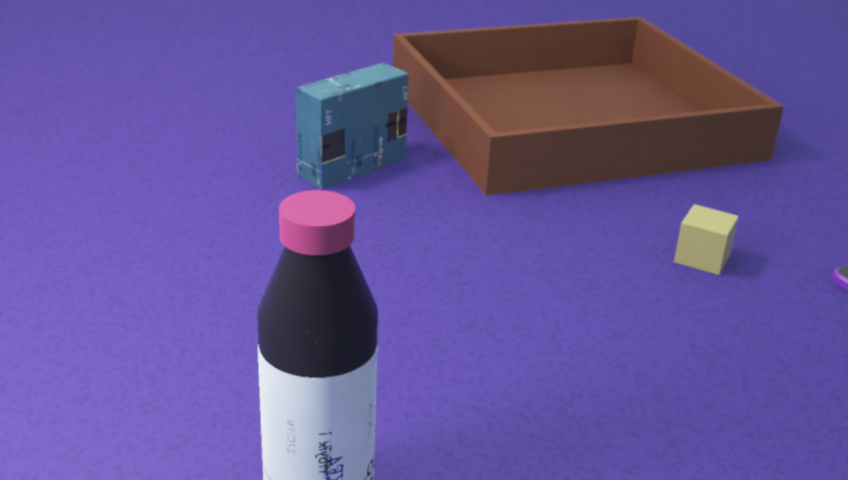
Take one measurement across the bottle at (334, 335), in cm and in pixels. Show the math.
Actual span ~ 4.9 cm
Opposite edges: (258, 335), (376, 335)
Span in pixels = 376 - 258 = 118 px
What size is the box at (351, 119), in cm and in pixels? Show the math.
Actual span ~ 7.8 cm
Opposite edges: (351, 72), (353, 176)
Span in pixels = sqrt((353 - 351)**2 + (176 - 72)**2) = 104 px
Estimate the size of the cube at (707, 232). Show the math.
Actual span ~ 4.1 cm
Opposite edges: (698, 268), (713, 210)
Span in pixels = sqrt((713 - 698)**2 + (268 - 210)**2) = 60 px
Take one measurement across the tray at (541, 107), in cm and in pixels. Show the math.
Actual span ~ 28.5 cm
Opposite edges: (419, 116), (761, 92)
Span in pixels = sqrt((761 - 419)**2 + (116 - 92)**2) = 343 px
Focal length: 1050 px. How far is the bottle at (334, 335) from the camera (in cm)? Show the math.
Depth = focal length * actual span / span in pixels = 1050 * 4.9 / 118 = 43.6 cm
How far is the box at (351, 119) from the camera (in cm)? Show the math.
Depth = focal length * actual span / span in pixels = 1050 * 7.8 / 104 = 78.8 cm
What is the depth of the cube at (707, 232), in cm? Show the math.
Depth = focal length * actual span / span in pixels = 1050 * 4.1 / 60 = 71.8 cm
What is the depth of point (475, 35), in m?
0.971
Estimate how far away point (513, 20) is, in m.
1.155
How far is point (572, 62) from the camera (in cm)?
102.1
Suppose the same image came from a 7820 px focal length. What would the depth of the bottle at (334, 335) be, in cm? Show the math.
Depth = focal length * actual span / span in pixels = 7820 * 4.9 / 118 = 324.7 cm
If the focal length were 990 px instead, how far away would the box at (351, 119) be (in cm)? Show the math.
Depth = focal length * actual span / span in pixels = 990 * 7.8 / 104 = 74.2 cm
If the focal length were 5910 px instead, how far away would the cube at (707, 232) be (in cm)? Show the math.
Depth = focal length * actual span / span in pixels = 5910 * 4.1 / 60 = 403.8 cm
